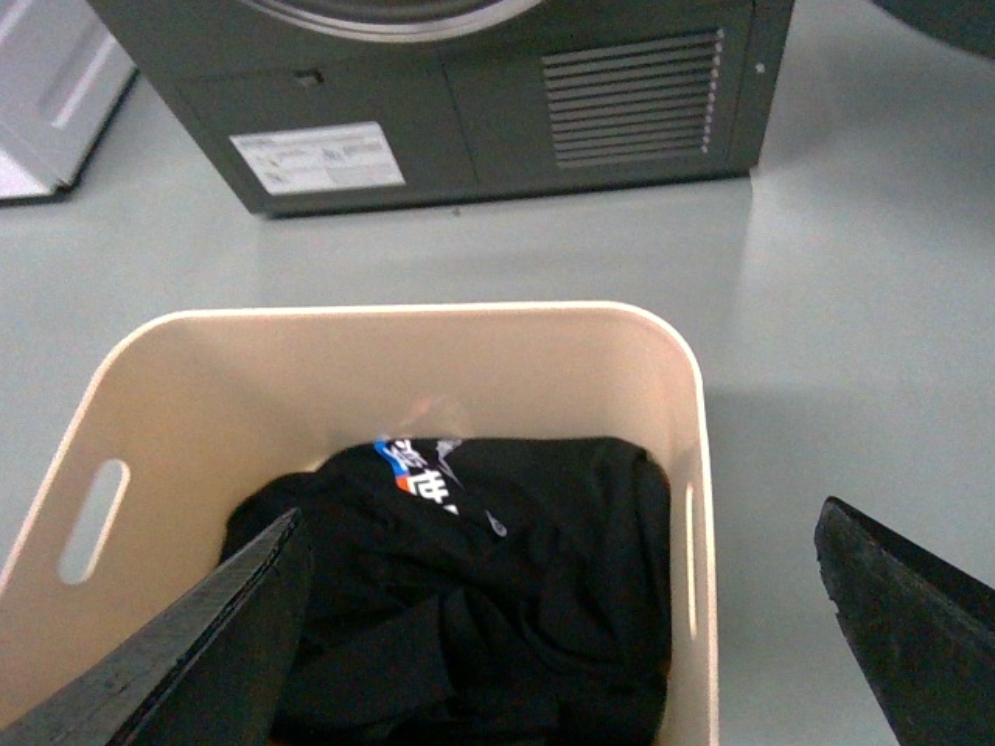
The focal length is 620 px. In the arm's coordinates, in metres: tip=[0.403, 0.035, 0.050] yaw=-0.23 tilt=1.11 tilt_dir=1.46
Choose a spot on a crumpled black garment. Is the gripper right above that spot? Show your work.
Crumpled black garment: at (468, 608)
Spot straight below the gripper: (625, 710)
Offset right in the picture ≈ -0.098 m
Offset up in the picture ≈ 0.059 m
Picture right, in the arm's axes = (cos(yaw), sin(yaw)) = (cos(-0.23), sin(-0.23)) = (0.974, -0.228)
Picture up, in the arm's axes = (-sin(yaw), cos(yaw)) = (0.228, 0.974)
Move = offset right × picture right + offset up × picture up = -0.098 × (0.974, -0.228) + 0.059 × (0.228, 0.974) = (-0.082, 0.080) m
Target = tip + move = (0.403, 0.035) + (-0.082, 0.080) = (0.321, 0.115) m
Length of the move = √((-0.082)² + 0.080²) = 0.115 m
Lined up (within 0.02 m)? 0.115 ≥ 0.02, so no
